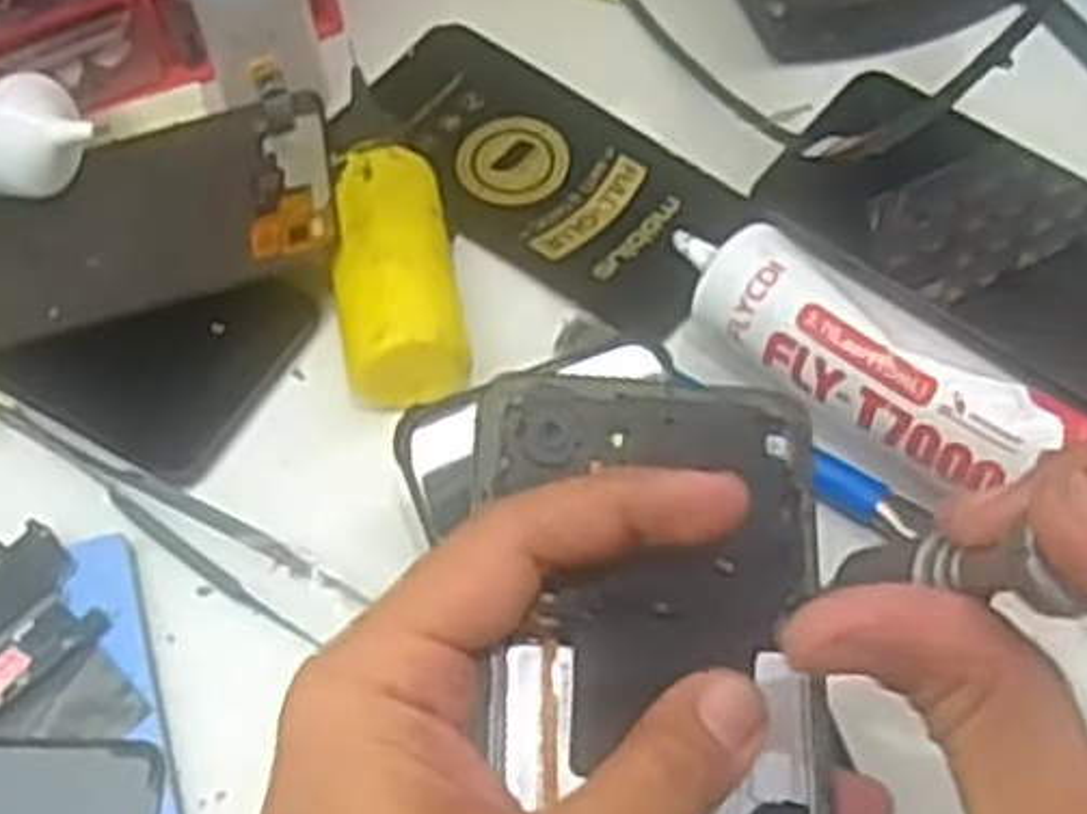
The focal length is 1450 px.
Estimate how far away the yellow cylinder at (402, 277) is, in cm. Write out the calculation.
Opposite edges: (372, 145), (416, 406)
Physical size ≈ 7.9 cm
Apparent size = √((416 - 372)² + (406 - 145)²) = 265 px
Distance = focal length × physical size / apparent size = 1450 × 7.9 / 265 = 43.2 cm
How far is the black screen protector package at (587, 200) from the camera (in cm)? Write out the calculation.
Opposite edges: (371, 82), (695, 283)
Physical size ≈ 12.6 cm
Apparent size = √((695 - 371)² + (283 - 82)²) = 381 px
Distance = focal length × physical size / apparent size = 1450 × 12.6 / 381 = 48.0 cm
